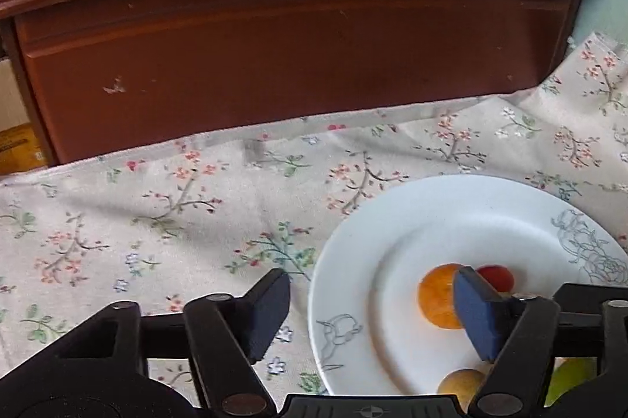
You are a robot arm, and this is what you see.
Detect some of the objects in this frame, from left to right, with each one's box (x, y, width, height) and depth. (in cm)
- orange fruit: [417, 263, 45, 66]; 20.8 cm
- red fruit: [476, 265, 38, 28]; 22.6 cm
- green fruit: [545, 358, 52, 49]; 17.4 cm

